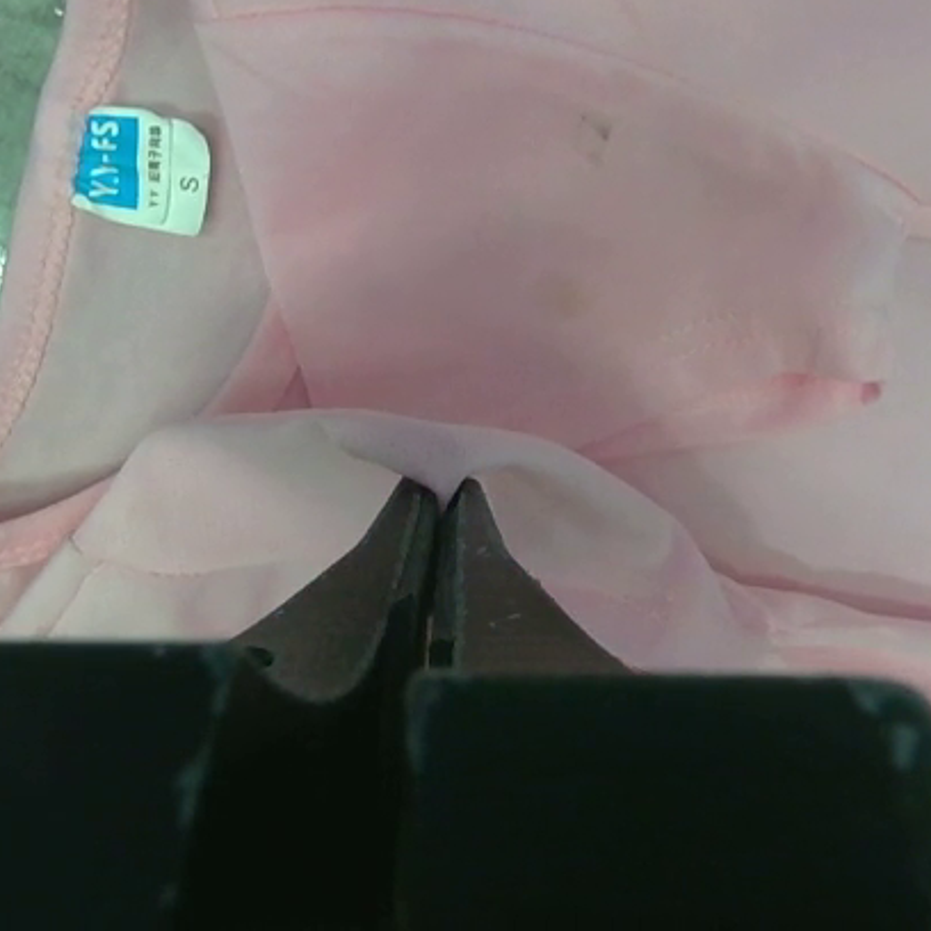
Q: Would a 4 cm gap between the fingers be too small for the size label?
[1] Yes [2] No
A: [2]
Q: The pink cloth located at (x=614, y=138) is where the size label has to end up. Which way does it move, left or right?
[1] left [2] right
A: [2]
